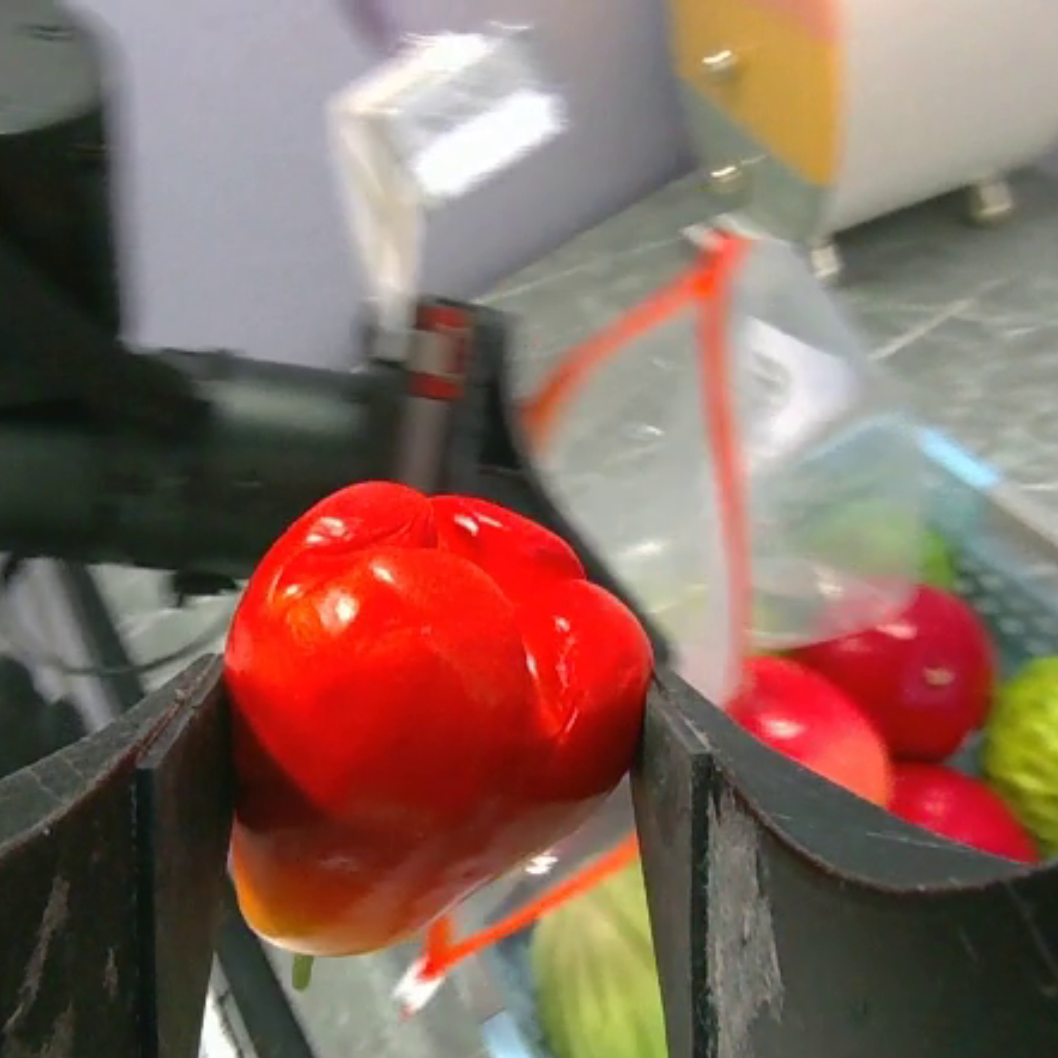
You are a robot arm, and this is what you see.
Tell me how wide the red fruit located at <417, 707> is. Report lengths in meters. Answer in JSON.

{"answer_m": 0.056}

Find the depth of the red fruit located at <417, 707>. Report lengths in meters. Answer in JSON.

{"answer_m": 0.116}

